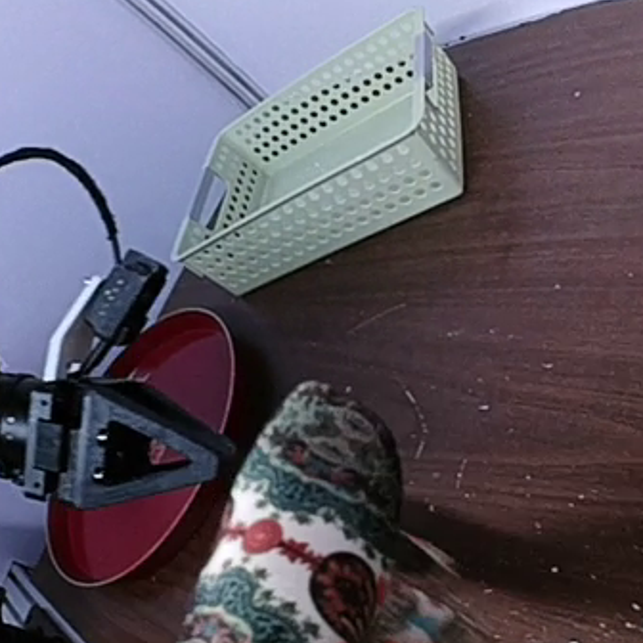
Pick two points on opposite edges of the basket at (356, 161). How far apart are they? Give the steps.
Actual size ≈ 30.8 cm
Edge pixels: (180, 259), (457, 88)
Apparent size = √((457 - 180)² + (259 - 88)²) = 326 px
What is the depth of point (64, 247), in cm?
76.8
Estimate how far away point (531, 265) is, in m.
0.417
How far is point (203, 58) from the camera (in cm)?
87.0
